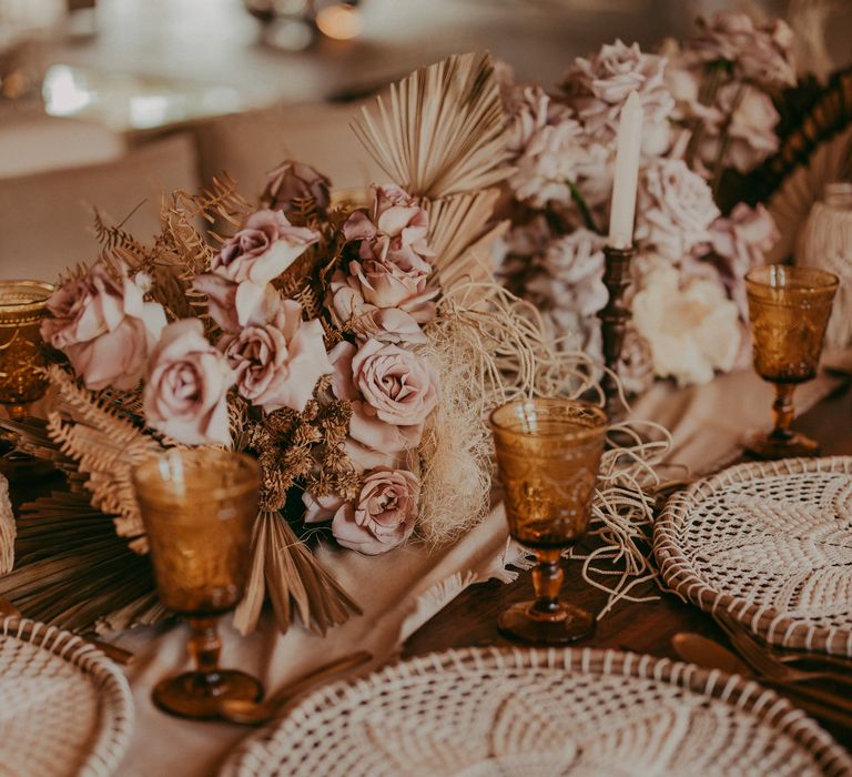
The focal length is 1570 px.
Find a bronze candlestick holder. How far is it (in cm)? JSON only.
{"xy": [614, 321], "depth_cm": 135.4}
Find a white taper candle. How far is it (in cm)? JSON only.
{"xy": [626, 173], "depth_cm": 131.2}
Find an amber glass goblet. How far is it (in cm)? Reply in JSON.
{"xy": [200, 562], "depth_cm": 98.0}
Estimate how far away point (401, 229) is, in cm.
116.8
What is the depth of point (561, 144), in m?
1.418
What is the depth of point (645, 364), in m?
1.479
